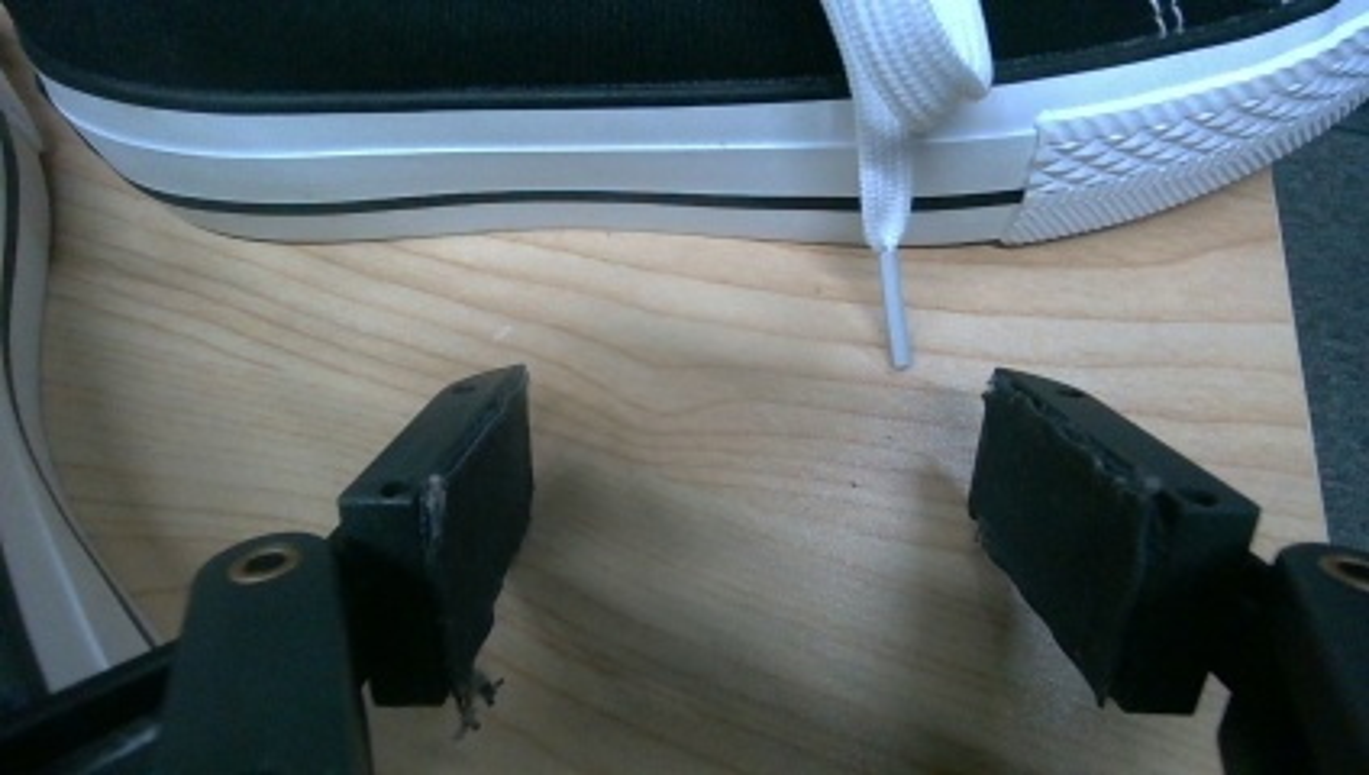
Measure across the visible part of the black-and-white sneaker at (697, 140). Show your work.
Real span ~ 20.8 cm
Edge pixels: (88, 140), (1306, 140)
Apparent span = 1306 - 88 = 1218 px
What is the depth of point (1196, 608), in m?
0.064
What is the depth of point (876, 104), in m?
0.096
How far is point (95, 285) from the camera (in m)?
0.129
